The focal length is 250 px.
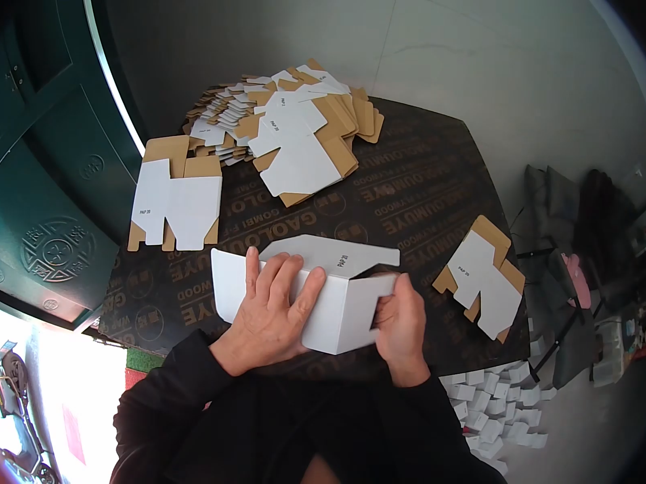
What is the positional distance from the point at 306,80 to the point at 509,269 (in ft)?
2.19

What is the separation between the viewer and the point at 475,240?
1.591 feet

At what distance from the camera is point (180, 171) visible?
0.43 meters

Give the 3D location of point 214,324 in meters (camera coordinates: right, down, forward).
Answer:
(-0.172, 0.131, 0.354)

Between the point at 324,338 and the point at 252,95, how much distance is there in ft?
1.70

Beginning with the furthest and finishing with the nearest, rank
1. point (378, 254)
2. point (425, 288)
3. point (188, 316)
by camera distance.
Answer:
1. point (425, 288)
2. point (188, 316)
3. point (378, 254)

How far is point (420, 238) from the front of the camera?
475mm

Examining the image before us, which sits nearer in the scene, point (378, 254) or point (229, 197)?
point (378, 254)

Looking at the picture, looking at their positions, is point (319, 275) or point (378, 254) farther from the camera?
point (378, 254)

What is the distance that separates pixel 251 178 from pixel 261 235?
13.6 cm

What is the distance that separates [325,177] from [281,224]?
129 millimetres

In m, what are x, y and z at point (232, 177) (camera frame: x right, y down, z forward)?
(-0.190, -0.136, 0.487)

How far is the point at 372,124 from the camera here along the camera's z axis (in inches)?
22.78

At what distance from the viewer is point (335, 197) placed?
1.617 ft

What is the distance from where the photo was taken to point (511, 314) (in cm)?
39.2

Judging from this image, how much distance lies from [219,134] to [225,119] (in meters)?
0.04

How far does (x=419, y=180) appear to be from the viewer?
548 millimetres

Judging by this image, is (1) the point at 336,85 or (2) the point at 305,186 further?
(1) the point at 336,85

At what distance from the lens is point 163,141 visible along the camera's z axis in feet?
1.40

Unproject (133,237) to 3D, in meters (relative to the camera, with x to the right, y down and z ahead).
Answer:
(-0.366, -0.011, 0.380)

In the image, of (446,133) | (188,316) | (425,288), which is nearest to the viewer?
(188,316)

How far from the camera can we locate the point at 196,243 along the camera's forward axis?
40.6 cm

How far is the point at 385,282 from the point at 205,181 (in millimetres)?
369
